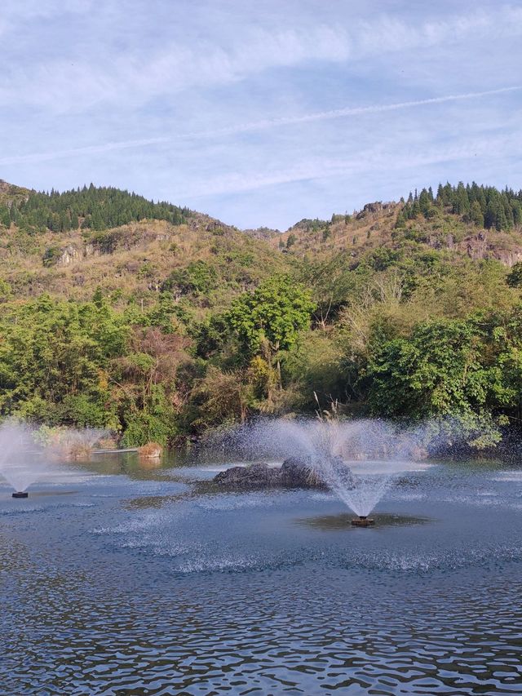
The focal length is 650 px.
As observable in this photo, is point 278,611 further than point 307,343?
No

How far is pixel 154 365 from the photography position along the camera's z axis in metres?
68.7

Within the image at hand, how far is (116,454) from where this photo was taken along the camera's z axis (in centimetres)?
5584

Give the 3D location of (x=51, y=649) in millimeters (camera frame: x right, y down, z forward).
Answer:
(-3632, 5226, 11289)

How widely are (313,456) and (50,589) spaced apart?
2043cm

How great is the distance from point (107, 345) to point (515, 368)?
44.6m

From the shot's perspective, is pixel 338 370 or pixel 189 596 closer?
pixel 189 596

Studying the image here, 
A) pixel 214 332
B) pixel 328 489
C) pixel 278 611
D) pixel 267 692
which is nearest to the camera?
pixel 267 692

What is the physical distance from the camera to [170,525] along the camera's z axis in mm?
22406

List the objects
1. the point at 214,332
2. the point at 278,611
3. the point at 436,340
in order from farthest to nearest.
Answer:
the point at 214,332 > the point at 436,340 > the point at 278,611

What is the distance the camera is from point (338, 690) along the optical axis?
9.31 meters

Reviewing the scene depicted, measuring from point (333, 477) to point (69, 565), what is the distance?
15.9 meters

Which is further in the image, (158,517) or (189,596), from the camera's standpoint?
(158,517)

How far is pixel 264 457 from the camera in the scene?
5266 cm

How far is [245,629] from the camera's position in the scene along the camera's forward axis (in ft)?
39.0

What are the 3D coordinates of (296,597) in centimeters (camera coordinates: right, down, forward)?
(75, 526, 1370)

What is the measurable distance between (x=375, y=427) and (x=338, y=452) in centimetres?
441

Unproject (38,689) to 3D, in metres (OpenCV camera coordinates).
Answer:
(-3.32, 5.09, 9.70)

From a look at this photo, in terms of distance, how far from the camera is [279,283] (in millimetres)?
67812

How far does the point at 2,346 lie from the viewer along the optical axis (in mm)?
71938

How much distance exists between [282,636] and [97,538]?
10.4 m

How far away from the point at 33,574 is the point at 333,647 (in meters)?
8.67

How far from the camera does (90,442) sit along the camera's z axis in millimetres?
63812
